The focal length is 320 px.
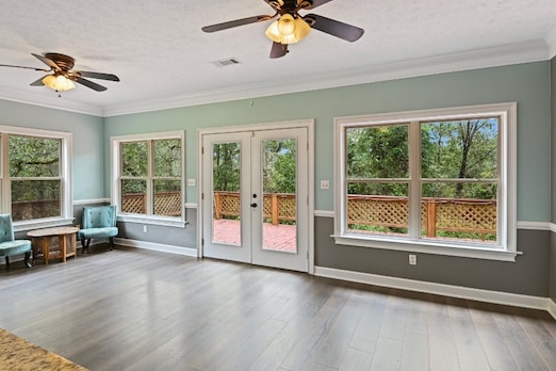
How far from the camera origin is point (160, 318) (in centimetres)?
312

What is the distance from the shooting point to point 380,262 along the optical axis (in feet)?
13.1

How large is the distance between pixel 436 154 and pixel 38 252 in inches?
235

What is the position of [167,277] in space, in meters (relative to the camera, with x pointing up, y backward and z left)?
(-1.23, -4.30, 1.48)

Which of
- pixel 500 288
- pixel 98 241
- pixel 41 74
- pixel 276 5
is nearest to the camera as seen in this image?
pixel 276 5

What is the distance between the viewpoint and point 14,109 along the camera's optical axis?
492 centimetres

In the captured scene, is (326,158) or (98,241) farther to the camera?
(98,241)

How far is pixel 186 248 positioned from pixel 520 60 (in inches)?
206

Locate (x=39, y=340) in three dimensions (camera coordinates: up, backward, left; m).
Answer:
(-1.30, -2.71, 2.00)

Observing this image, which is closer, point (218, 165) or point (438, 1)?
point (438, 1)

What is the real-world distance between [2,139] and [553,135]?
7.22m

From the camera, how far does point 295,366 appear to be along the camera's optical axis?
2.38 m

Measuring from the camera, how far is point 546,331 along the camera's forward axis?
9.42ft

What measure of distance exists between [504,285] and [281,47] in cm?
338

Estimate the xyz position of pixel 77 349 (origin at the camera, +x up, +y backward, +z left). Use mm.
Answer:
(-1312, -2598, 1616)

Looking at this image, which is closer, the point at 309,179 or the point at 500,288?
the point at 500,288

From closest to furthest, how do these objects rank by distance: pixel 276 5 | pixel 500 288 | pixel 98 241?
pixel 276 5 → pixel 500 288 → pixel 98 241

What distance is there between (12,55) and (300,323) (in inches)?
164

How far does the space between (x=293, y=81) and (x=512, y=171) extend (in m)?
2.81

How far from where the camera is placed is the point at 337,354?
8.29 ft

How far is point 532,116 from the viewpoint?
128 inches

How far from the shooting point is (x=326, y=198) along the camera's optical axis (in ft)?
14.2

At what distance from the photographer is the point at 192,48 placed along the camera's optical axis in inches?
130
